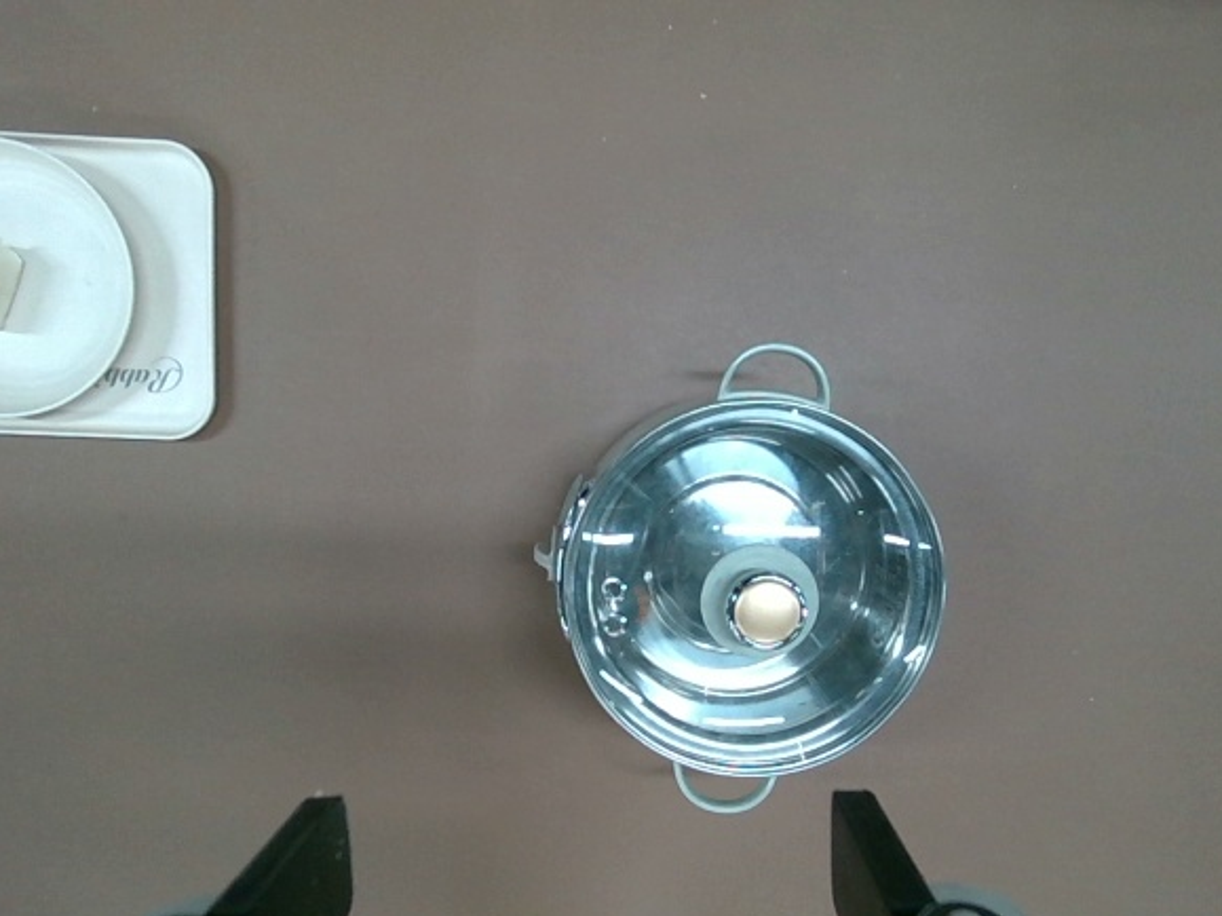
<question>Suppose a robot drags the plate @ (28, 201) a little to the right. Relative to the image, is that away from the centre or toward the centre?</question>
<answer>Toward the centre</answer>
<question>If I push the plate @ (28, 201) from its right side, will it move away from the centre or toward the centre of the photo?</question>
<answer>Away from the centre</answer>
